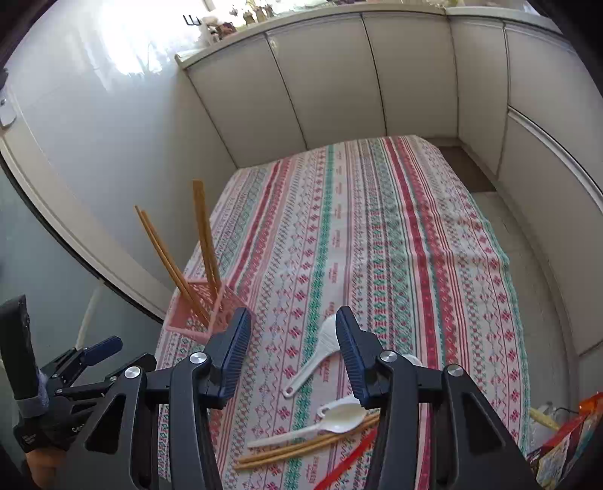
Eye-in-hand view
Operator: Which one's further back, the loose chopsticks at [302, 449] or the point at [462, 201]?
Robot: The point at [462, 201].
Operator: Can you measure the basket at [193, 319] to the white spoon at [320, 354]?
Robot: 18.1 cm.
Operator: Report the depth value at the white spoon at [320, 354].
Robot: 27.7 cm.
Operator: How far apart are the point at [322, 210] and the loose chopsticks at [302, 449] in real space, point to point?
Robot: 40.8 cm.
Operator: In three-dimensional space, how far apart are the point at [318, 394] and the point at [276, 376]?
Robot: 6.3 cm.
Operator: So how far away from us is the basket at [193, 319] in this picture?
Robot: 29.7 cm.
